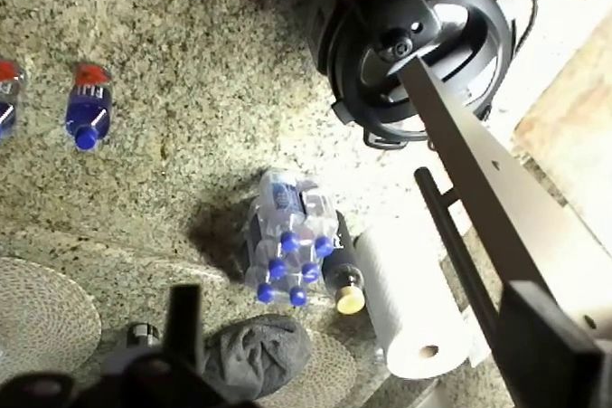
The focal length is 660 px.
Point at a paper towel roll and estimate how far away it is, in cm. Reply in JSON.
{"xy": [421, 329], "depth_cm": 116.5}
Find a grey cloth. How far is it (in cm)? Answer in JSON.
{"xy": [256, 356], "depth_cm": 133.4}
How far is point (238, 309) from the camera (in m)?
1.315
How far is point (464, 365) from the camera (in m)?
1.306
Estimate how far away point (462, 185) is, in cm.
36.3
